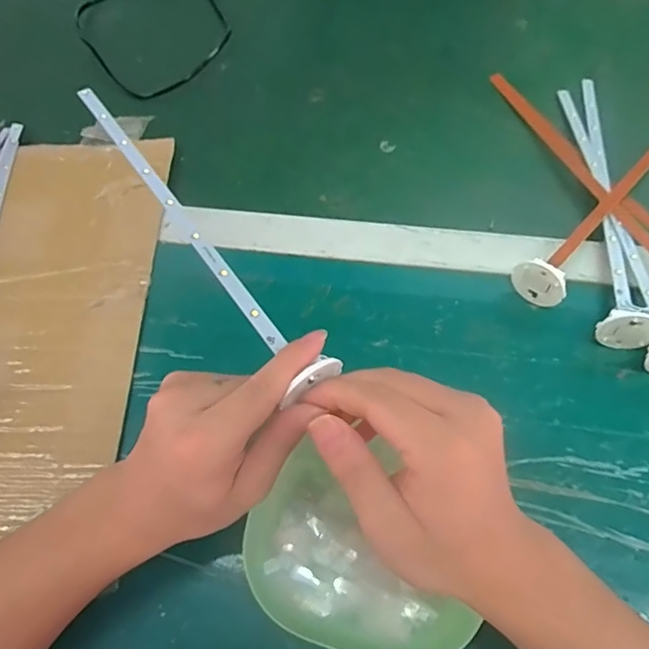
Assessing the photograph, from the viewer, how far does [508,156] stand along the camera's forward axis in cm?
49.1

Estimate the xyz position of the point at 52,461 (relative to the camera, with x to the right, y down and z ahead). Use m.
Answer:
(-0.189, 0.095, 0.367)

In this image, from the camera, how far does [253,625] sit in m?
0.33

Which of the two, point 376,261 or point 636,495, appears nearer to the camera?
point 636,495

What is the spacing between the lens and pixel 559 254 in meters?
0.40

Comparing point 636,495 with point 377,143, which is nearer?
point 636,495

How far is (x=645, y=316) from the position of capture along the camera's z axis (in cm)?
36.5

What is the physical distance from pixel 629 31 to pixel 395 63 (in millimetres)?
234

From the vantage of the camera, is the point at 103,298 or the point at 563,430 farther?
the point at 103,298

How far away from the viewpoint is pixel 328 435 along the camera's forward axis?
0.755ft

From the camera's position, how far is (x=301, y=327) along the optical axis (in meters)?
0.40

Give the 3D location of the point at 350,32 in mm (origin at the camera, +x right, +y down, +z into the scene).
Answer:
(28, -311, 581)

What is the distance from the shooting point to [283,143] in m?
0.50

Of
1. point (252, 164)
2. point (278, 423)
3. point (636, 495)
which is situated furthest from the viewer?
point (252, 164)

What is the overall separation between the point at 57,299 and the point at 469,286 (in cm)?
32.3

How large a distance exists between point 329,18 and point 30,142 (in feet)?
1.12

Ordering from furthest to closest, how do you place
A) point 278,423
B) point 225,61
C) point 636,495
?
point 225,61
point 636,495
point 278,423

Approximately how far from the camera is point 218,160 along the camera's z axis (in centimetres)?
48.4

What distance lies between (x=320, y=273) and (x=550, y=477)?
0.723 ft

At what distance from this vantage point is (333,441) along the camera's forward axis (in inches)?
9.07

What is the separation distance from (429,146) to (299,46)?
0.612 ft

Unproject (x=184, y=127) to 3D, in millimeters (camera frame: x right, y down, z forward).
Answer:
(-134, -189, 513)

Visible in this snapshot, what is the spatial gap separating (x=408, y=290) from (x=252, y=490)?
21.3 centimetres
